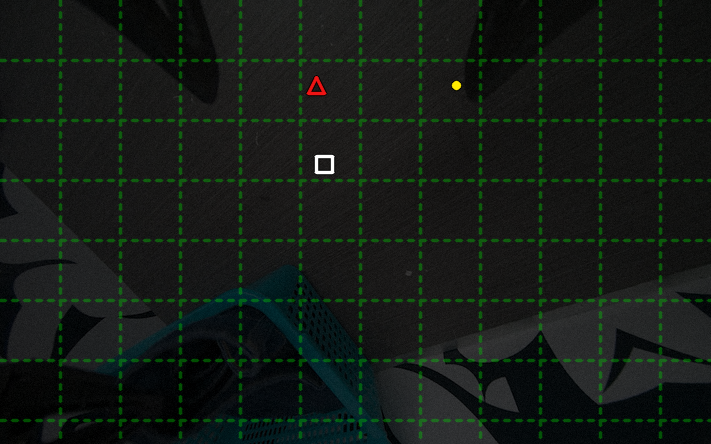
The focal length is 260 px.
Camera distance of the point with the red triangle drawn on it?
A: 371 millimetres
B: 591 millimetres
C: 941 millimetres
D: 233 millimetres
D
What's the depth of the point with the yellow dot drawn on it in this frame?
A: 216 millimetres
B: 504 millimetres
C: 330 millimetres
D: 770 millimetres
A
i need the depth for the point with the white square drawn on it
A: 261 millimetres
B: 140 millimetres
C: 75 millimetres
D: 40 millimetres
A
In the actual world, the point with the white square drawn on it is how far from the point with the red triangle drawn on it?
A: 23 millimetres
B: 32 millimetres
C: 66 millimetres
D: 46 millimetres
C
